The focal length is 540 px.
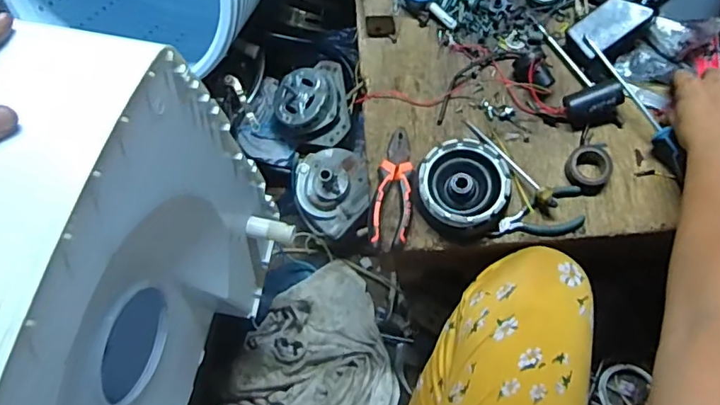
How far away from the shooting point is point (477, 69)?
68.3 cm

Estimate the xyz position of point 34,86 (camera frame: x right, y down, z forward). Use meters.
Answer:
(-0.201, -0.072, 0.347)

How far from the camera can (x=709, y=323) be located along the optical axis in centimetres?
36.2

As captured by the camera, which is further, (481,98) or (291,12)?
(291,12)

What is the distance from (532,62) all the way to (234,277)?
432mm

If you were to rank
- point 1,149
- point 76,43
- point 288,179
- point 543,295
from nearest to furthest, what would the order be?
point 1,149 → point 76,43 → point 543,295 → point 288,179

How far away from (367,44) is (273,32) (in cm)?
40.7

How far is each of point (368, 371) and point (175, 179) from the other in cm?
49.0

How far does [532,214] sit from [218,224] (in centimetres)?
34.4

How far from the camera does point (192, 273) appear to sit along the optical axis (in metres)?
0.540

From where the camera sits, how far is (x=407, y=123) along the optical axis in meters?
0.665

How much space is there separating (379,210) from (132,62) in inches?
13.07

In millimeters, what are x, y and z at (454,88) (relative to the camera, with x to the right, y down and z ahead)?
(120, -144, 673)

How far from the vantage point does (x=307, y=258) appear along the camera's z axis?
944 millimetres

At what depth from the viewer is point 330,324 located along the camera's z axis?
0.881 metres

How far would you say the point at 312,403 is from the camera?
0.820 m

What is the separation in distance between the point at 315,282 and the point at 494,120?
0.427 metres

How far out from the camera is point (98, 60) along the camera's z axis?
0.364 m

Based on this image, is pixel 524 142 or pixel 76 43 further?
pixel 524 142

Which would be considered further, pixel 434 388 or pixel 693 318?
pixel 434 388

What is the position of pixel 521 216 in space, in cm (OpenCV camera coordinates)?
(18.6, 1.6, 60.9)

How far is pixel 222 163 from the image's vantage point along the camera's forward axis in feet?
1.732

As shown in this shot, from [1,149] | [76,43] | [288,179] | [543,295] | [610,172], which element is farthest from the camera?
[288,179]
